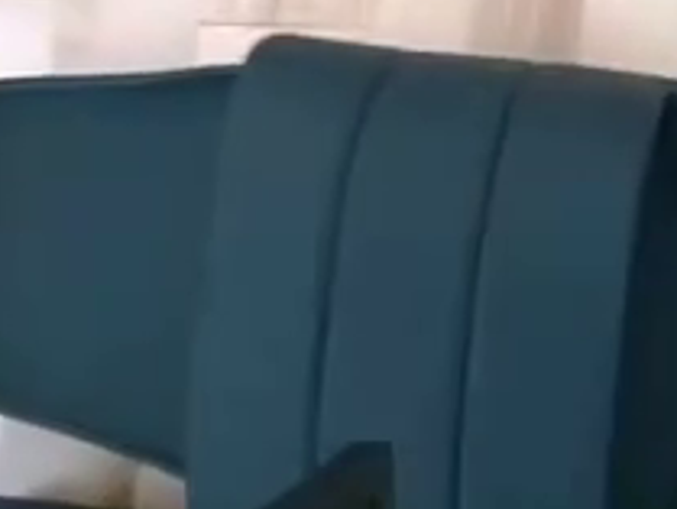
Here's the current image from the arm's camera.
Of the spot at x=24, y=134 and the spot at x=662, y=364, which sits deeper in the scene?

spot at x=24, y=134

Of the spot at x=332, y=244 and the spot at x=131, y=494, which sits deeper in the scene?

spot at x=131, y=494

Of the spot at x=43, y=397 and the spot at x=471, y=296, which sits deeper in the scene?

spot at x=43, y=397

